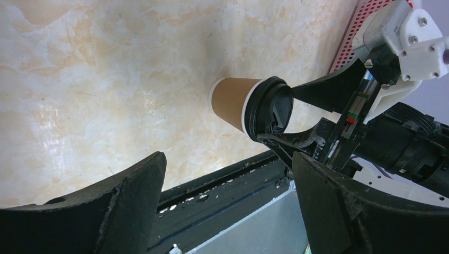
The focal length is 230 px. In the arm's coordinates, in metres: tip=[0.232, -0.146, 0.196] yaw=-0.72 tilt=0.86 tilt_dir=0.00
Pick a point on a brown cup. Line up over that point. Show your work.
Brown cup: pixel (233, 89)
Spot straight below the gripper: (130, 104)
Gap right in the image ≈ 0.121 m
Gap up in the image ≈ 0.010 m
Image right, in the arm's axes = (cos(yaw), sin(yaw)) = (cos(-0.72), sin(-0.72)) = (0.752, -0.659)
Image up, in the arm's axes = (-sin(yaw), cos(yaw)) = (0.659, 0.752)
Move = gap right × image right + gap up × image up = 0.121 × (0.752, -0.659) + 0.010 × (0.659, 0.752) = (0.098, -0.072) m
New position = tip + move = (0.232, -0.146) + (0.098, -0.072) = (0.330, -0.218) m
Distance to move = √(0.098² + (-0.072)²) = 0.122 m
Lined up before moving (within 0.02 m)? 0.122 ≥ 0.02, so no
